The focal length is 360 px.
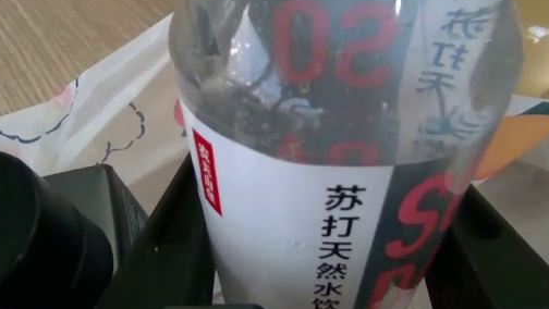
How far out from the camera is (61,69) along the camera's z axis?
224 millimetres

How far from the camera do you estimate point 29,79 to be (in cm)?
21.8

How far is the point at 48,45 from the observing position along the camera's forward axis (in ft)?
0.765

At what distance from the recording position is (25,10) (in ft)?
0.813

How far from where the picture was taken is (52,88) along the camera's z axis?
8.52 inches

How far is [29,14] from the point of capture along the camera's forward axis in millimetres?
246

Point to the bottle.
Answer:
(344,121)

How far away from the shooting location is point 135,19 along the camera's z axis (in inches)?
9.88

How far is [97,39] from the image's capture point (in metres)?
0.238
